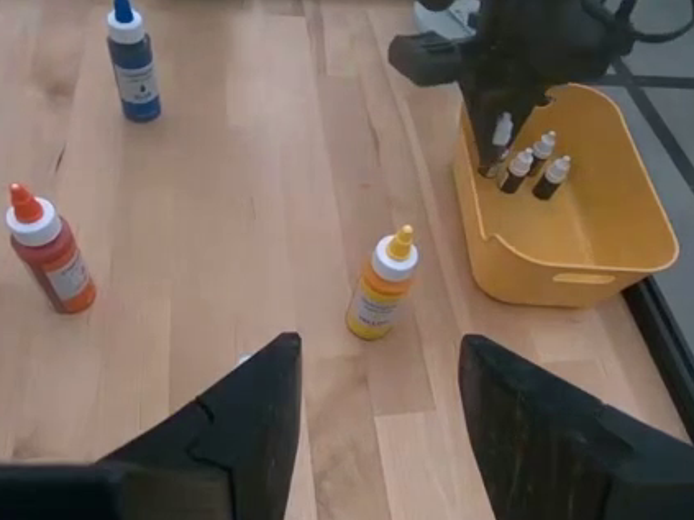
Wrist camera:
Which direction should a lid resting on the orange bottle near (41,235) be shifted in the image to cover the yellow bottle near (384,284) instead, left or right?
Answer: right
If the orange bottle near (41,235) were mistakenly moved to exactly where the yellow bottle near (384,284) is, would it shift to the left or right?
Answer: right
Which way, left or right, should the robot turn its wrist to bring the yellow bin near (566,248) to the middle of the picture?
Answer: right
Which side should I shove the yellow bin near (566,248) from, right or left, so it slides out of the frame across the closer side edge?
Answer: left
